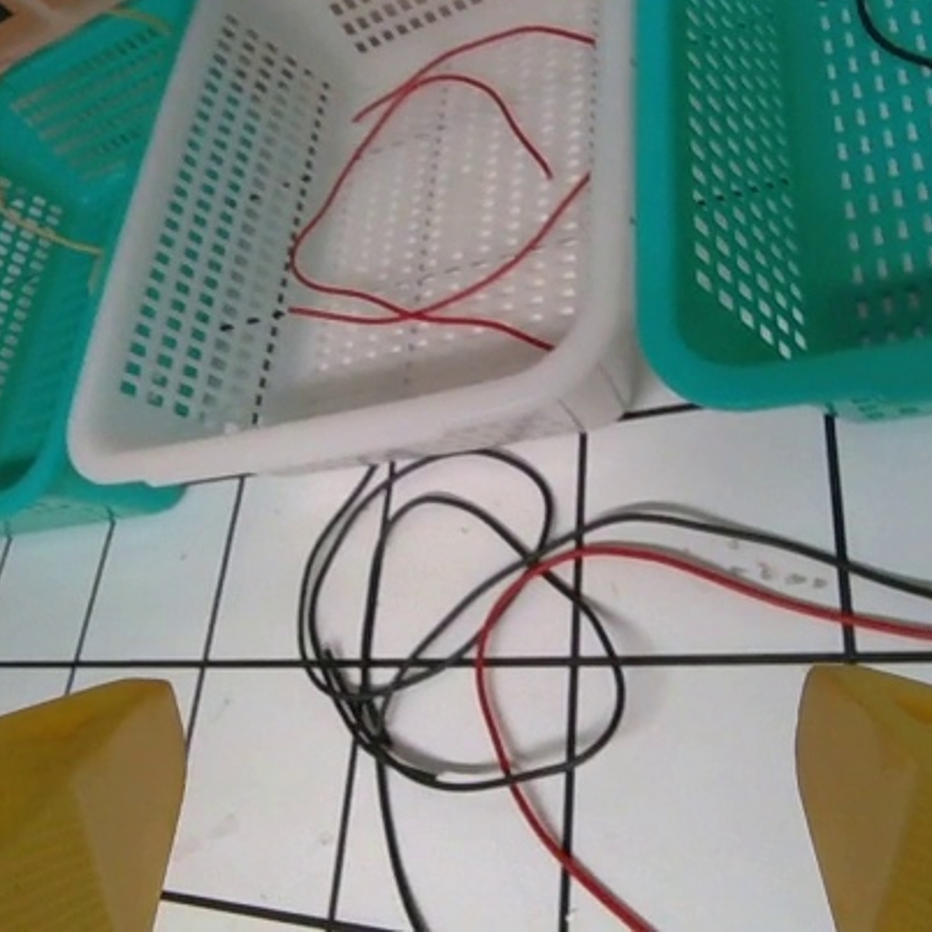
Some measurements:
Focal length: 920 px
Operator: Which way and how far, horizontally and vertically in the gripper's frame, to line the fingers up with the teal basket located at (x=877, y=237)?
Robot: 6.3 in right and 1.4 in down
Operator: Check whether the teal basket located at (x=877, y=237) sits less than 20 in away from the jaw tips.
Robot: Yep
